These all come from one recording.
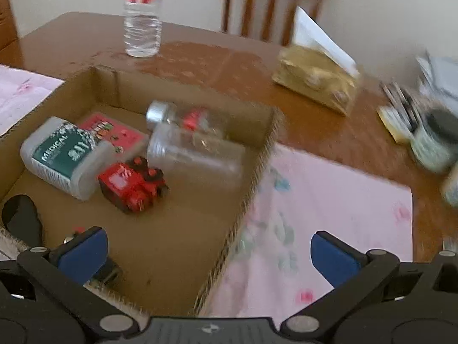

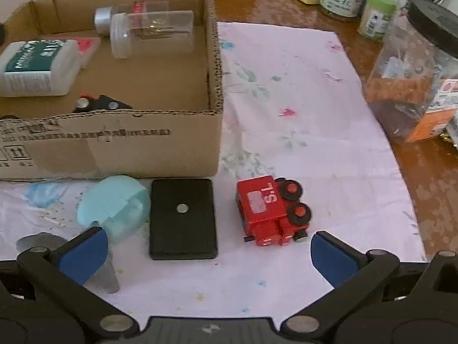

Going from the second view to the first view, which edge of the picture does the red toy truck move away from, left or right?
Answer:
Right.
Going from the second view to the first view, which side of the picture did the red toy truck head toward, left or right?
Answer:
Left.
